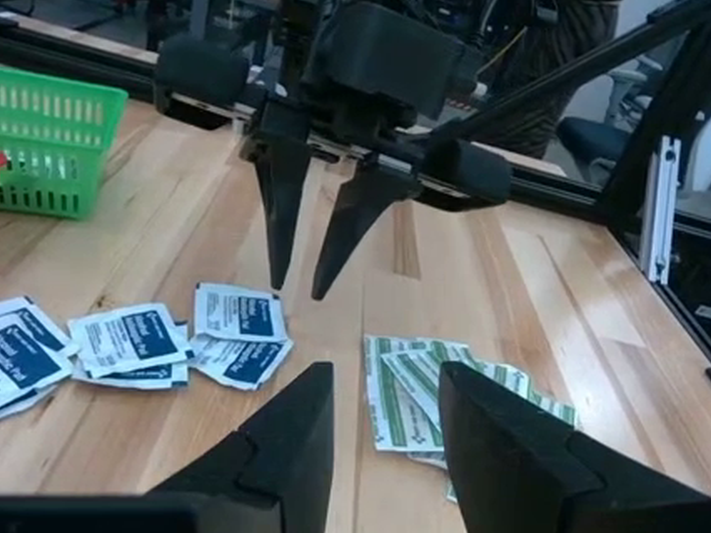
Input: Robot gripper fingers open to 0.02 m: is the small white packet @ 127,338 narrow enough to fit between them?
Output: no
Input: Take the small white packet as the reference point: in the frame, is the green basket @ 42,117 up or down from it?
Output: up
